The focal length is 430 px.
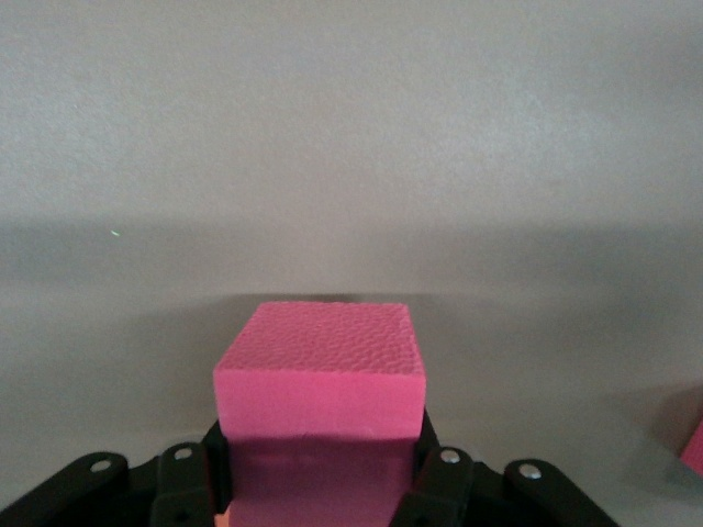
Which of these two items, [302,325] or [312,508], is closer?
[312,508]

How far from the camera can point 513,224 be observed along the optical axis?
0.222m

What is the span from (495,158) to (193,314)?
17.1 cm

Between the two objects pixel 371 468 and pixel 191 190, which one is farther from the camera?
pixel 191 190

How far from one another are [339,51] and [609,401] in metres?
0.243

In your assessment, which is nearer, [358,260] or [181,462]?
[181,462]

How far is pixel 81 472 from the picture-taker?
10.3cm

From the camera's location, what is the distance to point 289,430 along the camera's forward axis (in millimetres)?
120

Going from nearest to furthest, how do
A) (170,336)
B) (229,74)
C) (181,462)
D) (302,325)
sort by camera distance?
(181,462), (302,325), (229,74), (170,336)

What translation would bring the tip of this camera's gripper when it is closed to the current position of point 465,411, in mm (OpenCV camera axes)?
(72, 18, 75)

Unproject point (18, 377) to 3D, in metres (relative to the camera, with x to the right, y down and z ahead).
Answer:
(-0.168, 0.054, 0.210)

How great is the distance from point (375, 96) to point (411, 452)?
0.516ft

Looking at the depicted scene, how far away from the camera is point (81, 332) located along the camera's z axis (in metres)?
0.209

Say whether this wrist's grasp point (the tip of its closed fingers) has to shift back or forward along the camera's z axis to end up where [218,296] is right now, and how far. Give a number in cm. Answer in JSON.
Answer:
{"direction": "forward", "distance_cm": 4.9}

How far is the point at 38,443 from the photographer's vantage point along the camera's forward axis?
0.218 metres

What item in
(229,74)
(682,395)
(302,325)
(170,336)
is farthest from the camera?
(682,395)

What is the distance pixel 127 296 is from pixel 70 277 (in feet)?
0.091

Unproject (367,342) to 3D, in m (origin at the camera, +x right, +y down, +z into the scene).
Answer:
(0.004, 0.024, 0.137)

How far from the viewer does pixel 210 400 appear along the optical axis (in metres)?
0.223

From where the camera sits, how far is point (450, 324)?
22.9 centimetres

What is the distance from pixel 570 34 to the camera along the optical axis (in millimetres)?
206

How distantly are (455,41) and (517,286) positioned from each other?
12.7 centimetres

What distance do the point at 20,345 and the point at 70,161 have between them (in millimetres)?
94

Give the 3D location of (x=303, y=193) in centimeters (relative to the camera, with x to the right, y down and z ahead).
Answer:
(-2.5, -3.6, 20.8)

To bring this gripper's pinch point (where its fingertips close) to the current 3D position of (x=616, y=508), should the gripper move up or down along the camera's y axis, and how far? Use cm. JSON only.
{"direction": "down", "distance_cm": 8.8}

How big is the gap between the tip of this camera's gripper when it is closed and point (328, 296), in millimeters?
72

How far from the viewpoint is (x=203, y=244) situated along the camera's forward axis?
0.681 ft
